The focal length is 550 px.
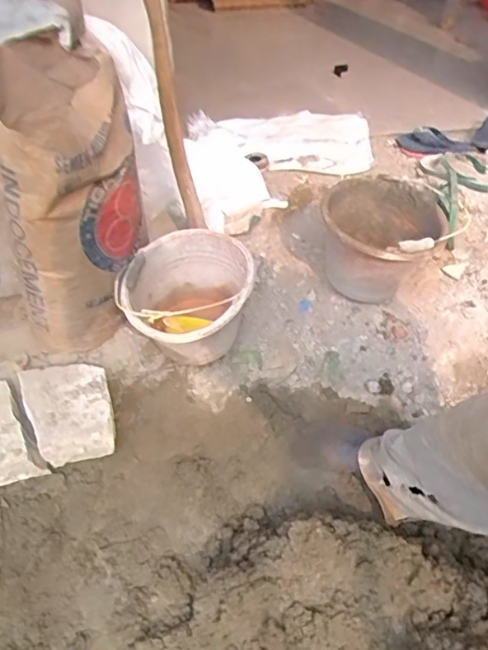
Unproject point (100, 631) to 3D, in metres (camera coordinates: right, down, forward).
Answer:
(-0.231, 0.496, 0.878)

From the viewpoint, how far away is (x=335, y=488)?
1.027 m

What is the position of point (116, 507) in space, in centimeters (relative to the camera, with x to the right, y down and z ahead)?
(-22.9, 32.8, 98.1)

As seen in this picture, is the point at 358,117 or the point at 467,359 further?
the point at 358,117

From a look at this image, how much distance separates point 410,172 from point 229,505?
1.259 m

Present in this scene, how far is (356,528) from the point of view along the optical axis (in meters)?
0.873

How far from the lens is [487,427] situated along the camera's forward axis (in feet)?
1.975

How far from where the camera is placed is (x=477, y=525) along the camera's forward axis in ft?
2.599

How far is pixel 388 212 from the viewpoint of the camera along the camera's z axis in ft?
4.227

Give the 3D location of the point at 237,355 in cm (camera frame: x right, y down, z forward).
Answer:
(-1.4, 6.7, 121.1)

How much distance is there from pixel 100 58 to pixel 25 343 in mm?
595

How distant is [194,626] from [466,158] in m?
1.528

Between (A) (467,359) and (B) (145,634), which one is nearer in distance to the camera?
(B) (145,634)

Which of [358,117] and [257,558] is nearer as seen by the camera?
[257,558]

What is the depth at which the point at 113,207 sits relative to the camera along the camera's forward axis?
1.004 m

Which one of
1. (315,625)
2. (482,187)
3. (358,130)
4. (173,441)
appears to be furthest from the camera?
(358,130)

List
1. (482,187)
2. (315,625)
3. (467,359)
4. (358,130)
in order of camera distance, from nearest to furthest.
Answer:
(315,625) → (467,359) → (482,187) → (358,130)

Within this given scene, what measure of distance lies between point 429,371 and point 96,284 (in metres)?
0.721

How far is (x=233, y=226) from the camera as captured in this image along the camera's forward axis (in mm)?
1452

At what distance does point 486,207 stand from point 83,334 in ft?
3.809

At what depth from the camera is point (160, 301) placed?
4.012ft

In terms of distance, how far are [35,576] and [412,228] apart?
1.078 metres

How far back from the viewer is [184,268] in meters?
1.222
